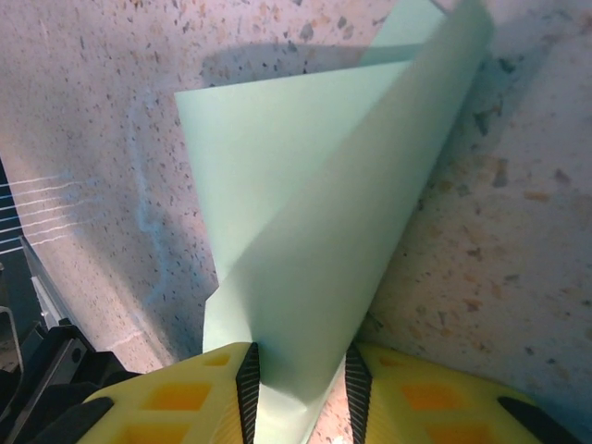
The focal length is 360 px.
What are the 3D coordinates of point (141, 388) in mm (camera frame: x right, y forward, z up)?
(-29, 67, -30)

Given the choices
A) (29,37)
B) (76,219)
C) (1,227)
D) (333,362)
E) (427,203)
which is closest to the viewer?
(427,203)

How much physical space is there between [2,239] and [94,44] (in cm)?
57.1

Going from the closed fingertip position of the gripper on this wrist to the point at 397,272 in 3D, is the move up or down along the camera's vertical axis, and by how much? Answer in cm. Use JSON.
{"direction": "up", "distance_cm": 2.5}

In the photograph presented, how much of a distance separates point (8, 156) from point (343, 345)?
50.4 centimetres

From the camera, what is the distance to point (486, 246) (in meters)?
0.062

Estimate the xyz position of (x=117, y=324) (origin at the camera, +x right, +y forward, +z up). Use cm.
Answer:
(-13.6, 27.2, -7.4)

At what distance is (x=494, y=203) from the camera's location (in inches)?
2.32

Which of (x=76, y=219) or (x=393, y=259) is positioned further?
(x=76, y=219)

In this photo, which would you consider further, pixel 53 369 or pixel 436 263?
pixel 53 369

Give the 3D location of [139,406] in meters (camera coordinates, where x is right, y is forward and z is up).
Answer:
(-0.027, 0.061, -0.031)

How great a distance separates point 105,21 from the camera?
0.141 meters

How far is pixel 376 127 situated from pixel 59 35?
0.644 ft

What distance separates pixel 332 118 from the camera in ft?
0.245

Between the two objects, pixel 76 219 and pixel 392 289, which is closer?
pixel 392 289

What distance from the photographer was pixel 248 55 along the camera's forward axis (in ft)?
0.294

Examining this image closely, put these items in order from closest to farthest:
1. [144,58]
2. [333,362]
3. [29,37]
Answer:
[333,362] < [144,58] < [29,37]

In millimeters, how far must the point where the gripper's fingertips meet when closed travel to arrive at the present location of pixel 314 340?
6

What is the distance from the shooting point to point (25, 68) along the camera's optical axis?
0.253 metres

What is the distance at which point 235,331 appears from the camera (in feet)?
0.393

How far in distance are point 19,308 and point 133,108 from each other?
669 mm

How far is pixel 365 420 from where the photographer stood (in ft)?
0.231

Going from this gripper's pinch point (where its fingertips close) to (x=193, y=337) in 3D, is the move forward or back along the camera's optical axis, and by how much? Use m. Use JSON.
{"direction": "forward", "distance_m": 0.076}

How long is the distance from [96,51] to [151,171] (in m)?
0.060

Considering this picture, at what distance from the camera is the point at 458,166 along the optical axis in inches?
2.42

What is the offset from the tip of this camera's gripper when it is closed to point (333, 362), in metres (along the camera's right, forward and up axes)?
(0.008, 0.002, -0.001)

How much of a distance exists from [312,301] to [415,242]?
3.1cm
